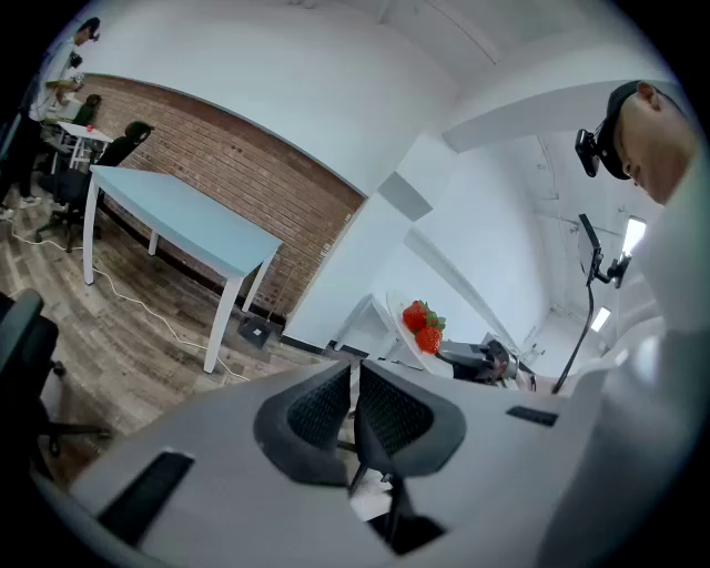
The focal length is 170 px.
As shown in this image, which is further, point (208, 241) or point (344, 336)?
point (344, 336)

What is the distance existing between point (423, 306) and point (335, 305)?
46.99 inches

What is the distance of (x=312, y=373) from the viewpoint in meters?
0.088

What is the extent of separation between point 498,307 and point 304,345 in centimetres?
269.7

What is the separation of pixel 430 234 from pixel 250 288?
5.563ft

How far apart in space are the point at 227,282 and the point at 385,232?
41.91 inches

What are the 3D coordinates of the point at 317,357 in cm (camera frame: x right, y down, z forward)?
(-34.4, 72.0, 145.5)

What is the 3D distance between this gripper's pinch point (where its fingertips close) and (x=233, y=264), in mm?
662

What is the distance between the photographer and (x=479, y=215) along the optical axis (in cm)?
145.0

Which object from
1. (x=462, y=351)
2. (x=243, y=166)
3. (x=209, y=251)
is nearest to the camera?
(x=462, y=351)

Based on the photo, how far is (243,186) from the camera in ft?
3.473

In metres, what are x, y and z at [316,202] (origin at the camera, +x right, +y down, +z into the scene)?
(-0.303, -0.621, 1.243)

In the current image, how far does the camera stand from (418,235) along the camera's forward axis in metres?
1.420

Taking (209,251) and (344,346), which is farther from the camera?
(344,346)

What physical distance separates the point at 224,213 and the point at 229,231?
33.3 centimetres

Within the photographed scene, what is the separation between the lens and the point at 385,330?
184.5 cm

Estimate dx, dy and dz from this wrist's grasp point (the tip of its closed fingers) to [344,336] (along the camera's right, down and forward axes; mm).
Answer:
(-121, 558, 1649)

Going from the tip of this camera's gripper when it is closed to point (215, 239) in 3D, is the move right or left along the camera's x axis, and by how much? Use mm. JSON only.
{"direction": "left", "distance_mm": 630}

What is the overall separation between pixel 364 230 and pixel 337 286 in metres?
0.481

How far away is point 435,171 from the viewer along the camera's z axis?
1.004m

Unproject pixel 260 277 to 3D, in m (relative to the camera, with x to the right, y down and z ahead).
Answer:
(-0.797, -0.021, 1.300)

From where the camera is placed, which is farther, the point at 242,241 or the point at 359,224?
the point at 359,224

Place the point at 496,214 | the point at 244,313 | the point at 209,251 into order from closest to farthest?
the point at 209,251
the point at 244,313
the point at 496,214

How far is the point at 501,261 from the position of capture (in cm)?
173.5

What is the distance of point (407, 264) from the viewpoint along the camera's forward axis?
152.5cm

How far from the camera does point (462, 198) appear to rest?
1348 millimetres

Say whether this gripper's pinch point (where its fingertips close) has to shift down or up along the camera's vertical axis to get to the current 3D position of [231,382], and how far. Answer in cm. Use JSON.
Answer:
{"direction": "down", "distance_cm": 56.2}
